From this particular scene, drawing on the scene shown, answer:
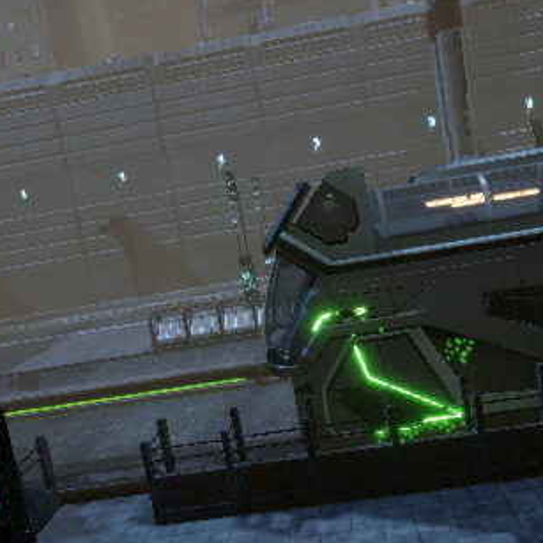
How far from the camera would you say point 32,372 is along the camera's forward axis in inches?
797

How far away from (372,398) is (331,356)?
3.36ft

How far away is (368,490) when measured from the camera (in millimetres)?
8097

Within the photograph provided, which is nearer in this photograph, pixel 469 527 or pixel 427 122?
pixel 469 527

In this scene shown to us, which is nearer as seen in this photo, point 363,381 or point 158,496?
point 158,496

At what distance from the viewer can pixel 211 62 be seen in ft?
108

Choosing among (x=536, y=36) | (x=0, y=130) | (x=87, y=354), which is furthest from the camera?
(x=0, y=130)

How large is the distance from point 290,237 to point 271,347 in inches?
105

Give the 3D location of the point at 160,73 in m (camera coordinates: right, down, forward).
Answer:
(-6.45, -11.56, 33.13)

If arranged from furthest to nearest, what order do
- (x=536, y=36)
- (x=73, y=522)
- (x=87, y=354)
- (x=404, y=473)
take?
(x=536, y=36)
(x=87, y=354)
(x=73, y=522)
(x=404, y=473)

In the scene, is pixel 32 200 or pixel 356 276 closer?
pixel 356 276

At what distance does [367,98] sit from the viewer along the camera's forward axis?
3201 centimetres

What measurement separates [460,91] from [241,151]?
16.3 metres

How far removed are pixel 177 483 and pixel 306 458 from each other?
76.2 inches

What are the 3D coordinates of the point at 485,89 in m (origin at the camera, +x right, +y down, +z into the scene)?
(12.02, -10.21, 31.12)

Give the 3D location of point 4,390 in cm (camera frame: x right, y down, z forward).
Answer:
(-926, 412, 2015)

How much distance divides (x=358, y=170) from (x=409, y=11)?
26618mm

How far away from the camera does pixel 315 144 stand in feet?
107

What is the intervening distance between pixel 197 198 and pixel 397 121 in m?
12.4

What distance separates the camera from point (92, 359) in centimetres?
2011

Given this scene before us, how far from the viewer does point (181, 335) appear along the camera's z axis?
19910 millimetres

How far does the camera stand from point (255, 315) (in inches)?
757

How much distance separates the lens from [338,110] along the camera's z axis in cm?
3205
